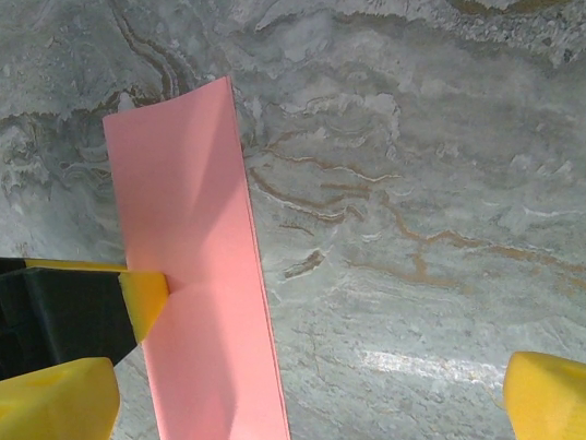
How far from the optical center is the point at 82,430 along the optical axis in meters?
0.08

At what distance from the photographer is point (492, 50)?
0.408 feet

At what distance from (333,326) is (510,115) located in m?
0.10

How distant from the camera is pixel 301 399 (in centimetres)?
19.6

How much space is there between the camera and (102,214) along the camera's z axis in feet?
0.94

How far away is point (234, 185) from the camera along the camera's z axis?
203 mm

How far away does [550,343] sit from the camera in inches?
4.97

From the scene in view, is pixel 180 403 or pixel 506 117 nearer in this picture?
pixel 506 117

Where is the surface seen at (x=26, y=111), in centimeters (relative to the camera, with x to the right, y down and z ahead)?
(-21.0, -8.6, 34.0)

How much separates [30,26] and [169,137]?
0.603ft

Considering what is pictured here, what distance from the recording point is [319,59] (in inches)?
6.43

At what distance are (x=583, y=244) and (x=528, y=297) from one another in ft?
0.07

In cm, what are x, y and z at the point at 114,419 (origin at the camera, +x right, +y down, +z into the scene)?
(-3.9, 4.4, 9.5)

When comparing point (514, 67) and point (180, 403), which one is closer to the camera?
point (514, 67)

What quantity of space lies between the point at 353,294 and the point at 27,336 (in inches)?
5.33

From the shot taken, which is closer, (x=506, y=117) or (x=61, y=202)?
(x=506, y=117)

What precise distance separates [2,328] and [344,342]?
0.15 metres

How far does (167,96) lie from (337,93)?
0.350 feet

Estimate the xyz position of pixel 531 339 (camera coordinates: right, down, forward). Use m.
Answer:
(0.074, 0.037, 0.129)

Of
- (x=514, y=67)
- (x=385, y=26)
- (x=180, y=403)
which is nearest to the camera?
(x=514, y=67)

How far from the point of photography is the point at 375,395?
6.68 inches

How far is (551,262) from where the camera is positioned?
0.403ft

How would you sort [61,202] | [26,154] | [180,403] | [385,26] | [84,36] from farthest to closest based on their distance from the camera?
[26,154], [61,202], [84,36], [180,403], [385,26]
